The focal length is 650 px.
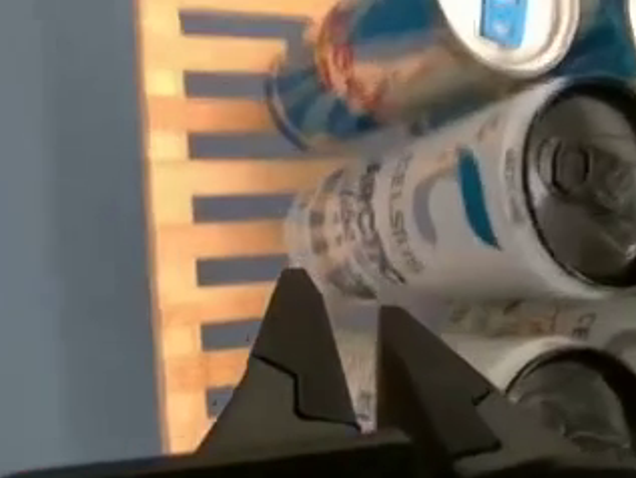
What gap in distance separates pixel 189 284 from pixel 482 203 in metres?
0.149

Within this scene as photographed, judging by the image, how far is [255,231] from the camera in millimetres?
283

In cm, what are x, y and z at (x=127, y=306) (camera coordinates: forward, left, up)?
(42.5, 12.4, -4.4)

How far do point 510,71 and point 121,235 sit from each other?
311 millimetres

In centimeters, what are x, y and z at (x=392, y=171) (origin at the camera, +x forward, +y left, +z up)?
(19.9, -2.3, 2.1)

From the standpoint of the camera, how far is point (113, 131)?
432 mm

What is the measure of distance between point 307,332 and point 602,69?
16.5 cm

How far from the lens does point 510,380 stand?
0.143 m

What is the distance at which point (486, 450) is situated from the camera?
68 mm

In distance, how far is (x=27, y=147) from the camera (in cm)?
40.9

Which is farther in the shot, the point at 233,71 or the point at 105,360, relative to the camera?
the point at 105,360

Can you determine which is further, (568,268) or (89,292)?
(89,292)

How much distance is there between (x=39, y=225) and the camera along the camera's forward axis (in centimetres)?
40.7

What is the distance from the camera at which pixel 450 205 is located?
0.557 ft

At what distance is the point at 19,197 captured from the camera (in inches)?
15.91

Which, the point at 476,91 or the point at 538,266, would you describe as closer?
the point at 538,266

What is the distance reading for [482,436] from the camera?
7.0 cm

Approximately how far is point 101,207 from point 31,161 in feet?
0.168

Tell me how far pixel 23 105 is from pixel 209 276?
0.220 meters

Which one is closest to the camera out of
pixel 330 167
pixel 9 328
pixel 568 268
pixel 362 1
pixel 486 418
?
pixel 486 418

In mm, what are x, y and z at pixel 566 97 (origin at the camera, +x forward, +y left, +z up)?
(154, -59, 34)

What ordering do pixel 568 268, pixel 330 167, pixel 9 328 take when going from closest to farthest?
1. pixel 568 268
2. pixel 330 167
3. pixel 9 328

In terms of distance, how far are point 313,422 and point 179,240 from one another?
0.679ft
